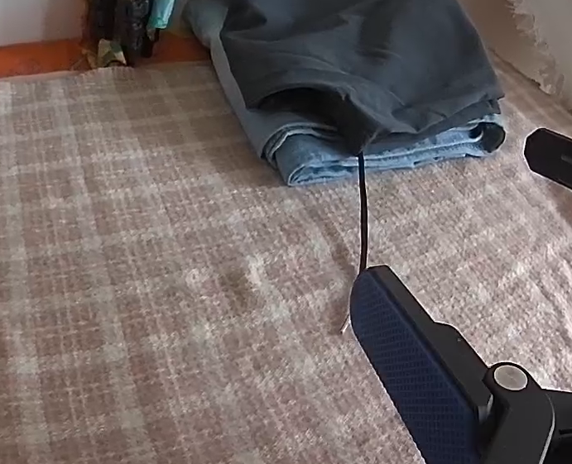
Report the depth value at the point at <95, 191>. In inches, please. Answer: About 12.9 inches
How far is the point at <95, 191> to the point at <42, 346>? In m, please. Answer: About 0.125 meters
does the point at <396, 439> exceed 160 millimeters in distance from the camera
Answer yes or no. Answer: Yes
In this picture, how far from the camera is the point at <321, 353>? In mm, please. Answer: About 284 millimeters
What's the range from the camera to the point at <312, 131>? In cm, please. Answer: About 36.9 centimeters
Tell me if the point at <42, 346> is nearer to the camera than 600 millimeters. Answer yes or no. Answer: Yes
